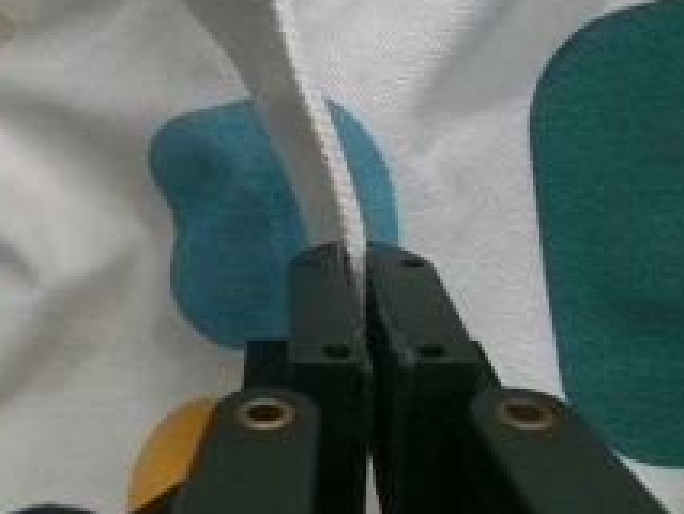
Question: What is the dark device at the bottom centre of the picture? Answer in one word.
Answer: Gripper

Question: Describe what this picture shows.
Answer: A dark two-fingered gripper pinches a strip of pale fabric above white cloth printed with blue, green and yellow-orange shapes.

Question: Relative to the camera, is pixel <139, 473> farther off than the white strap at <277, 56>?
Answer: yes

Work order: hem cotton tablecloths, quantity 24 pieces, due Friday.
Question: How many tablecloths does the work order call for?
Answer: The work order calls for 24 tablecloths.

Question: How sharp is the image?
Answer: Slightly soft and grainy

